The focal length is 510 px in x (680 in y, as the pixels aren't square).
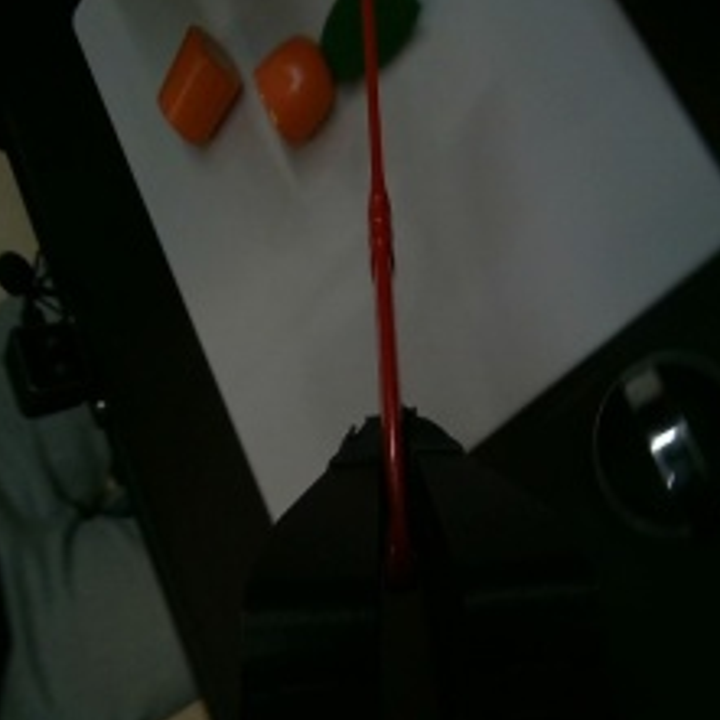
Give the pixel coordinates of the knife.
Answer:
[376, 259]

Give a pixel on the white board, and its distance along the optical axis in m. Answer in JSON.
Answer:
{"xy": [519, 193], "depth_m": 0.242}

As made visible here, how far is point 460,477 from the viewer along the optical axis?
100 millimetres

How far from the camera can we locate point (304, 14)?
11.29 inches

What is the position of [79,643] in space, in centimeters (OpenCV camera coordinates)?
(-26.5, 20.1, 47.7)

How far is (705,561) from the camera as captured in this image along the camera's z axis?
0.696 ft

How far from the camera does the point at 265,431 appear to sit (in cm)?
31.4

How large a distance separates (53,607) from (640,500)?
1.672 feet

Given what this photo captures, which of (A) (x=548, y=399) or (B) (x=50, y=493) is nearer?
(A) (x=548, y=399)

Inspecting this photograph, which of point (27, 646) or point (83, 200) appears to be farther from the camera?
point (27, 646)

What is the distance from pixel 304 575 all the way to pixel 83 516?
0.537m

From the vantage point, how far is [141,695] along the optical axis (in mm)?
476

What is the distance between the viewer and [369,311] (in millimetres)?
281

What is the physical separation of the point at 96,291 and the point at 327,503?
0.350 metres

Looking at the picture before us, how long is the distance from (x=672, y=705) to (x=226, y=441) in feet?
0.853

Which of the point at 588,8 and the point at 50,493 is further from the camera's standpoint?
the point at 50,493

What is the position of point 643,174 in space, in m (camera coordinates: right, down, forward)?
(0.121, -0.060, 0.217)

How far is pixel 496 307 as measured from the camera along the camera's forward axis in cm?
24.9

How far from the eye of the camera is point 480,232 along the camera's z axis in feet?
0.824
